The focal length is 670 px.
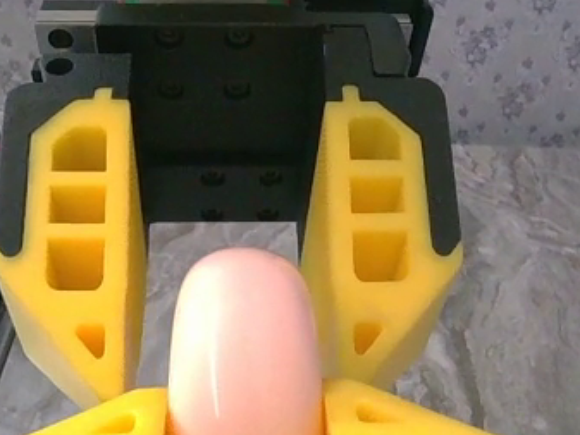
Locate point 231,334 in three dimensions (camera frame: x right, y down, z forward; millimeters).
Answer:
(-7, 14, 82)

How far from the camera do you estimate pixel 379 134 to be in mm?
150

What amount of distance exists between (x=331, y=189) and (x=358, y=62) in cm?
3.6

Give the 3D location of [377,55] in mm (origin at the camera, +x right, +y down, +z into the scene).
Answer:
(21, -38, 158)

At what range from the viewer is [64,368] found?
0.389 ft

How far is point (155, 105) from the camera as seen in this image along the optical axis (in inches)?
6.38

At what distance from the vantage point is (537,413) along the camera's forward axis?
1.554 ft

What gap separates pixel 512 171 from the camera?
711 millimetres

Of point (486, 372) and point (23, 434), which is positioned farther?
point (486, 372)

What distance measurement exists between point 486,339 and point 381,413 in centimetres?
46.3

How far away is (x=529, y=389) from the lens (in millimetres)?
489

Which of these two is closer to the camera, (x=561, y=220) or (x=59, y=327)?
(x=59, y=327)

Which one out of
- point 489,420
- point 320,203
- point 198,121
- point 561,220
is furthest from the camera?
point 561,220

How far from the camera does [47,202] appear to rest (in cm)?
12.9

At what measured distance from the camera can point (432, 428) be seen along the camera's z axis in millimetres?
79

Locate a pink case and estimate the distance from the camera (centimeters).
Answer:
(240, 355), 8.0 centimeters

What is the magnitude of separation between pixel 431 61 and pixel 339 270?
0.653 m

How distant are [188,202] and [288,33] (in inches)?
1.98
